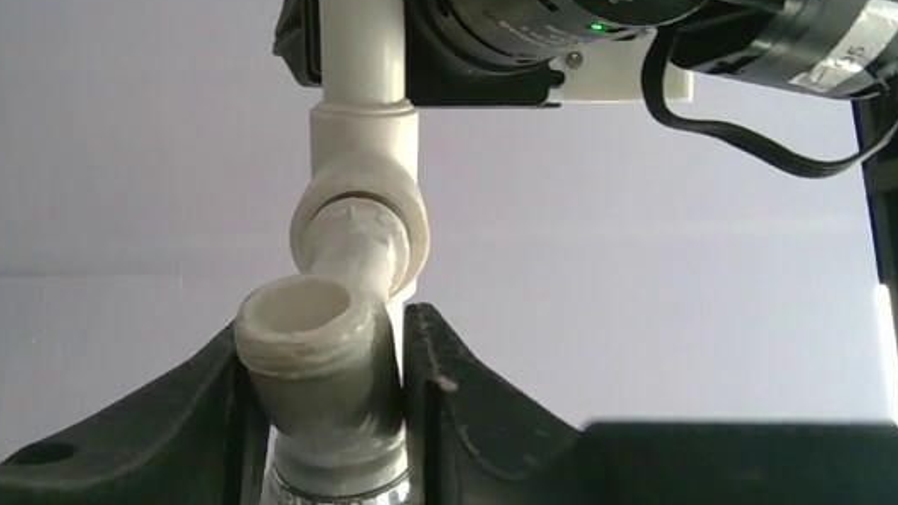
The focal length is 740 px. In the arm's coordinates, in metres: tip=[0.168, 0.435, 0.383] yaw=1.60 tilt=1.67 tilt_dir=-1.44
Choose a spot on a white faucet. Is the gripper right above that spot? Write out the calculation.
White faucet: at (319, 343)
Going straight down, the gripper lands: left of the image
Gap right in the image: about 0.028 m
Gap up in the image: about -0.029 m
Image right, in the arm's axes = (cos(yaw), sin(yaw)) = (cos(1.60), sin(1.60)) = (-0.029, 1.000)
Image up, in the arm's axes = (-sin(yaw), cos(yaw)) = (-1.000, -0.029)
Move = gap right * image right + gap up * image up = 0.028 * (-0.029, 1.000) + (-0.029) * (-1.000, -0.029) = (0.028, 0.029) m
Goal = tip + move = (0.168, 0.435) + (0.028, 0.029) = (0.196, 0.464) m
Length of the move = sqrt(0.028^2 + 0.029^2) = 0.040 m
Lined up (within 0.02 m)? 0.040 >= 0.02, so no
